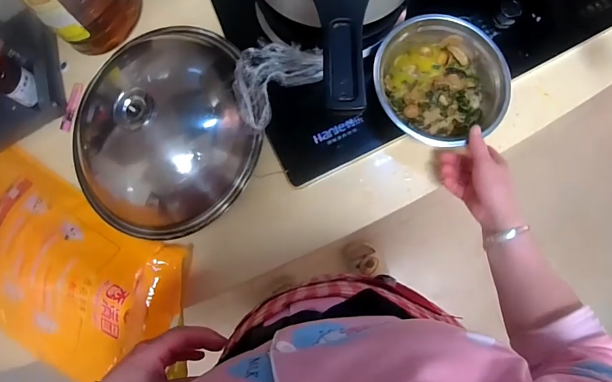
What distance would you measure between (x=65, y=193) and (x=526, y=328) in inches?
25.91

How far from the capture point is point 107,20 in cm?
57.7

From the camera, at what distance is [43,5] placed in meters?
0.44

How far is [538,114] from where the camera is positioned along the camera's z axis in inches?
22.82

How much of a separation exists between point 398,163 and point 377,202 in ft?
0.21

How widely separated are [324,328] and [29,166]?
56.0 cm

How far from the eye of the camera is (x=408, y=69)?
22.64 inches

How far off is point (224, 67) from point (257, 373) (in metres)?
0.43

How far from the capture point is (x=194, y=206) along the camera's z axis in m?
0.60

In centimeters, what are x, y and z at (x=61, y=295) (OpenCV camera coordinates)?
(-33.7, 15.6, 49.3)

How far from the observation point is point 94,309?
494mm

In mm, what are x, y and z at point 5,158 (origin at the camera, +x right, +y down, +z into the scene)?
(-527, -27, 591)

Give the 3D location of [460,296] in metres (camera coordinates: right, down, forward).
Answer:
(0.532, 0.392, 1.394)

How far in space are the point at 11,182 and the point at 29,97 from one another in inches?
5.52

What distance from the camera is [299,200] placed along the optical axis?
0.58 meters

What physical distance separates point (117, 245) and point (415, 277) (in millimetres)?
1037

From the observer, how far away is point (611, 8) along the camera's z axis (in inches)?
23.04

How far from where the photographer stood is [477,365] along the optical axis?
0.23 m
